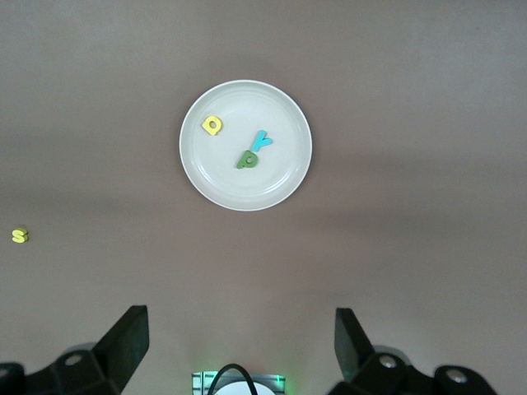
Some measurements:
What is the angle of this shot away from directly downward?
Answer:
19°
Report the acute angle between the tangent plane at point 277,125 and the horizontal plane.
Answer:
3°
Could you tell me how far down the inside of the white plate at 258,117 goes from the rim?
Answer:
1.8 centimetres
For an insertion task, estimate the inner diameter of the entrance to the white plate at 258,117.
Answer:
18.4 centimetres
